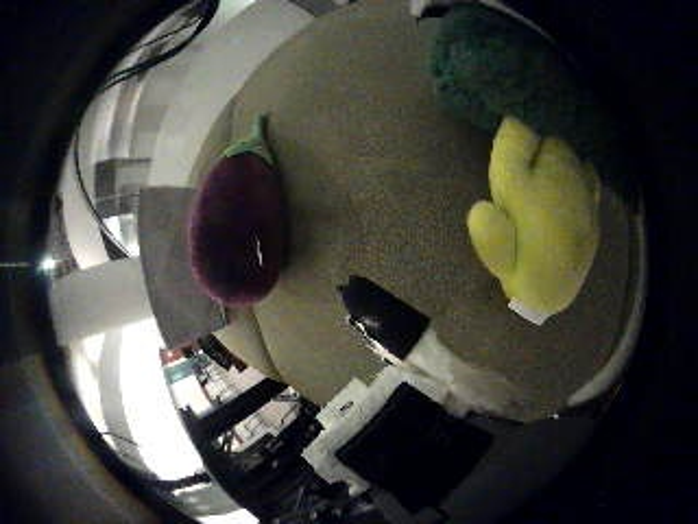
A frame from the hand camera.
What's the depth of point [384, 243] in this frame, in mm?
125 mm.

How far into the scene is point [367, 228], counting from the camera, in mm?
130 mm.

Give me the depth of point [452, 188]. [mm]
94 mm.

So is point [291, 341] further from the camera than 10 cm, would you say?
Yes.

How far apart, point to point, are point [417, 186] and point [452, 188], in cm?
2.4 cm.

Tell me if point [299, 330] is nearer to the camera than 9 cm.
No.

